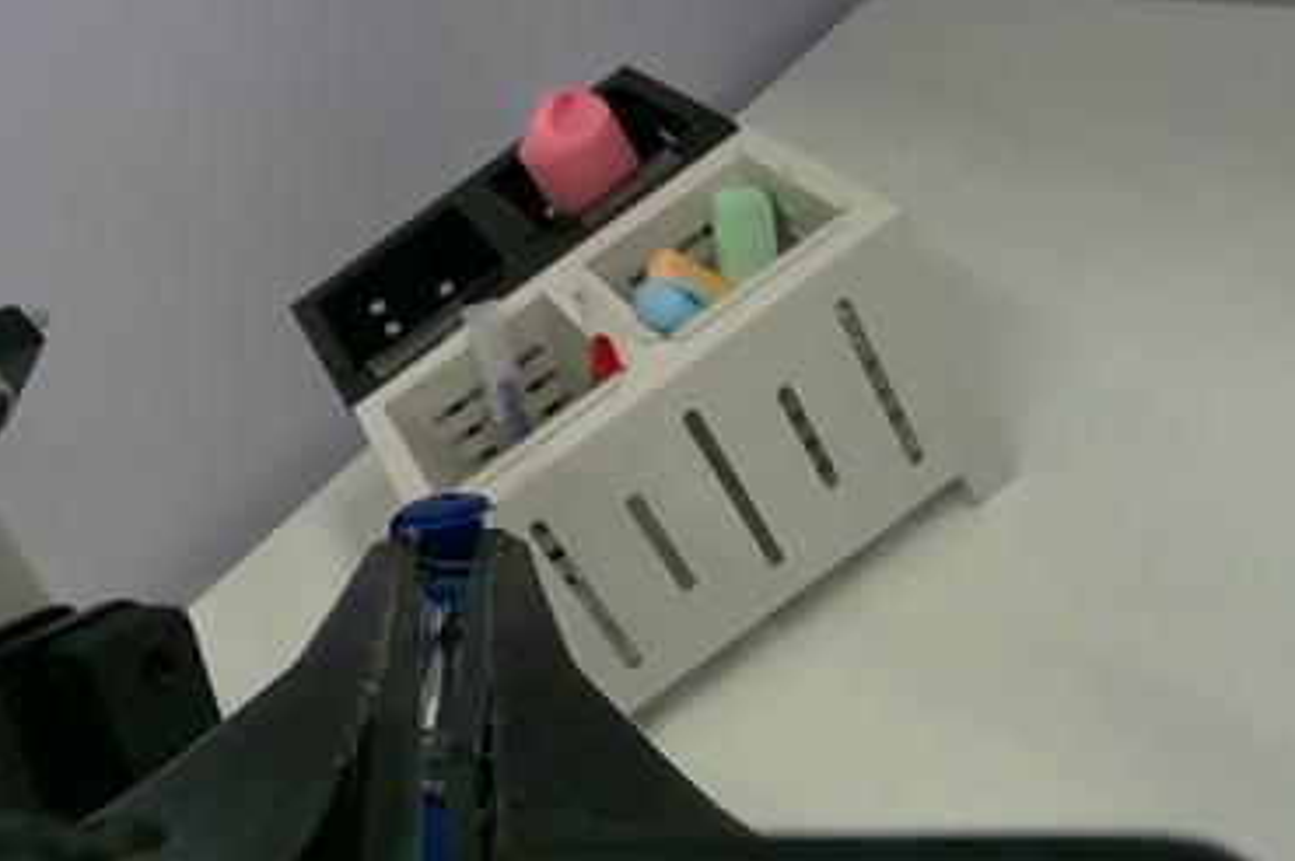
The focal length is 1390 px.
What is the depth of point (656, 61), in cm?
79.8
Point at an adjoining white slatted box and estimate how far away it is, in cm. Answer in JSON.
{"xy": [687, 491], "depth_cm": 46.1}
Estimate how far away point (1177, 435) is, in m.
0.486
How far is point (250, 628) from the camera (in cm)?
68.3
